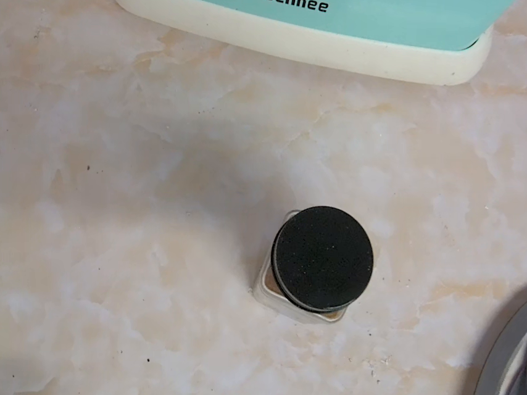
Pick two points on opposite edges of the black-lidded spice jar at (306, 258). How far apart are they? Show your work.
Actual size ≈ 4.2 cm
Opposite edges: (272, 242), (365, 287)
Apparent size = √((365 - 272)² + (287 - 242)²) = 103 px
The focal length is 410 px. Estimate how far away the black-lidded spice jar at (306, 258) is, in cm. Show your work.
Distance from the camera = focal length · actual size / apparent size = 410 · 4.2 / 103 = 16.7 cm
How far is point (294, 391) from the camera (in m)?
0.258
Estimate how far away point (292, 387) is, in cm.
25.9
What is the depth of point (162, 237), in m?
0.279
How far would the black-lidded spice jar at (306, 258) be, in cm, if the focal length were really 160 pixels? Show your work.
Distance from the camera = focal length · actual size / apparent size = 160 · 4.2 / 103 = 6.5 cm
